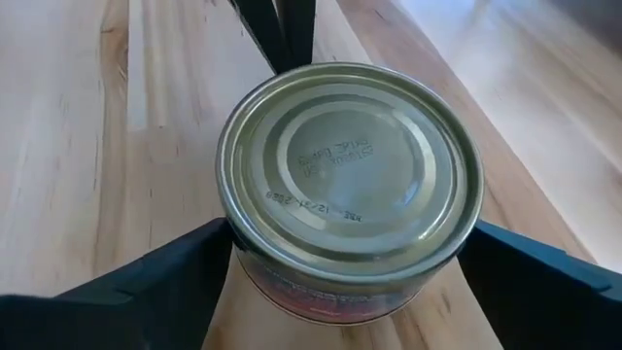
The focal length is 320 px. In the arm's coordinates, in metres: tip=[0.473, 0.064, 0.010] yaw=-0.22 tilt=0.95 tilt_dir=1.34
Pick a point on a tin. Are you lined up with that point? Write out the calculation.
Tin: at (351, 176)
Where the gripper would land if lowered vertically: (346, 228)
Error right in the image ~ -0.002 m
Error up in the image ~ 0.004 m
Image right, in the arm's axes = (cos(yaw), sin(yaw)) = (cos(-0.22), sin(-0.22)) = (0.976, -0.218)
Image up, in the arm's axes = (-sin(yaw), cos(yaw)) = (0.218, 0.976)
Move = error right * image right + error up * image up = -0.002 * (0.976, -0.218) + 0.004 * (0.218, 0.976) = (-0.001, 0.004) m
Goal = tip + move = (0.473, 0.064) + (-0.001, 0.004) = (0.472, 0.068) m
Distance to move = sqrt((-0.001)**2 + 0.004**2) = 0.004 m
Lined up (within 0.02 m)? 0.004 < 0.02, so yes
